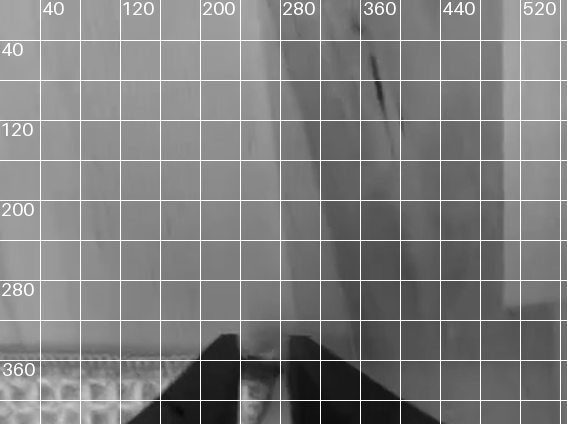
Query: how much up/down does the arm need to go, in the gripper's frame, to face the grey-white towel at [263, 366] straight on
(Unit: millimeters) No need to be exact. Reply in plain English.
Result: The vertical component of the grey-white towel at [263, 366]'s offset from the gripper axis, in the wrist image, is 4 mm down.
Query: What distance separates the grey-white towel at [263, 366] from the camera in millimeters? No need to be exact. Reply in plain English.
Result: The distance between the lens and the grey-white towel at [263, 366] is 115 mm.
